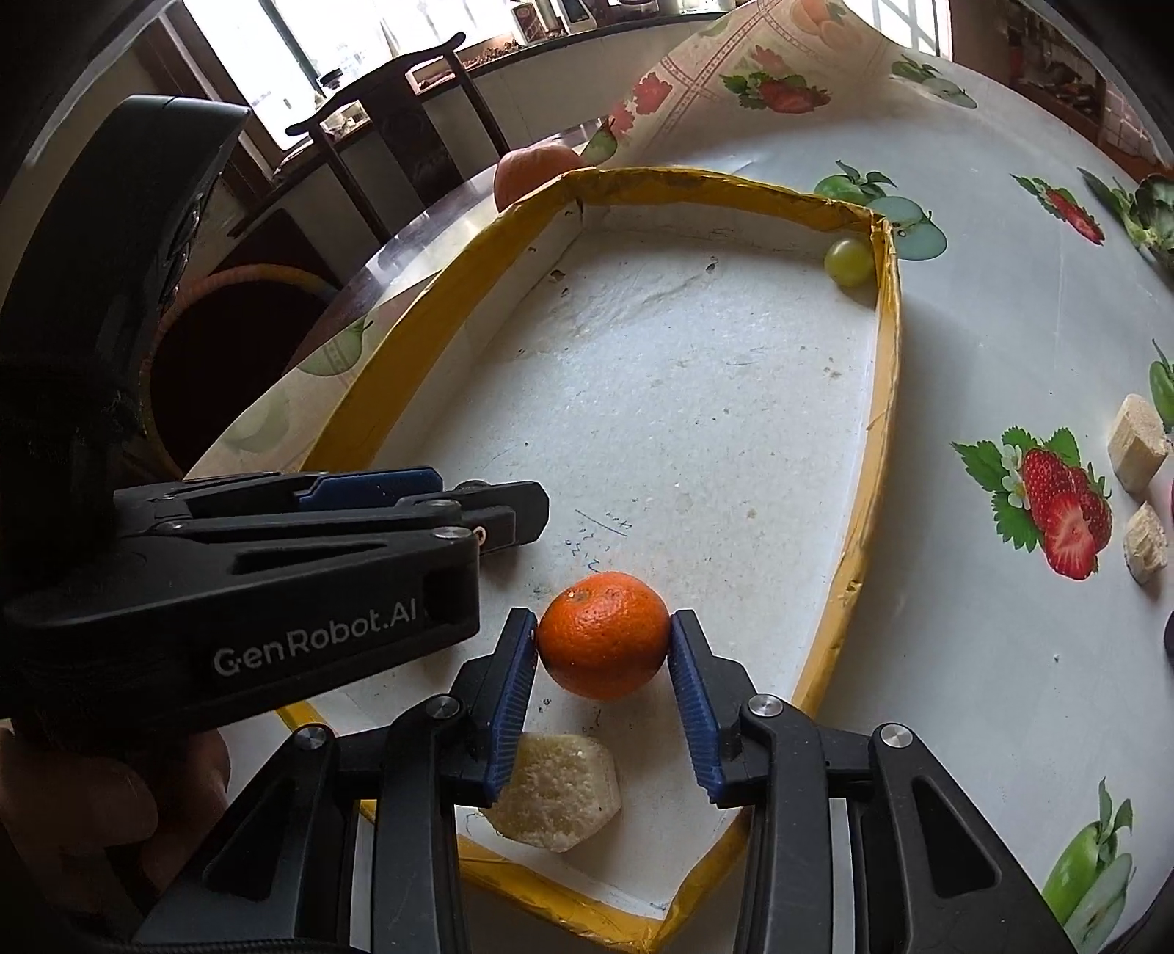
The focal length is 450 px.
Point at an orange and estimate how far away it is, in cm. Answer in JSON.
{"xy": [601, 637], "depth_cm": 10.3}
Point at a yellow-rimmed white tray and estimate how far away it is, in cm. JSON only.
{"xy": [646, 343], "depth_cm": 19.4}
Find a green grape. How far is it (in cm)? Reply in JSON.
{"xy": [850, 266], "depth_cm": 16.6}
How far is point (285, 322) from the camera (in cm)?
89.6
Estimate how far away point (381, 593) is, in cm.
5.8
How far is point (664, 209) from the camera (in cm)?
21.3
